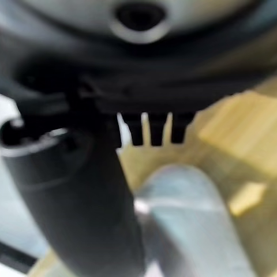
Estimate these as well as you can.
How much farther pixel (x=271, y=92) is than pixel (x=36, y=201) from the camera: 11.0 cm.
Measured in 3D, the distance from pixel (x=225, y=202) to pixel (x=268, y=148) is 6.0 cm.
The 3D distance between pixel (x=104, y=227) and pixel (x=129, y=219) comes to 1.3 cm.
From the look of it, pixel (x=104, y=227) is 6.5 cm from the camera.
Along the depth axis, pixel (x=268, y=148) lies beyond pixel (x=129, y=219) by 6.5 cm.
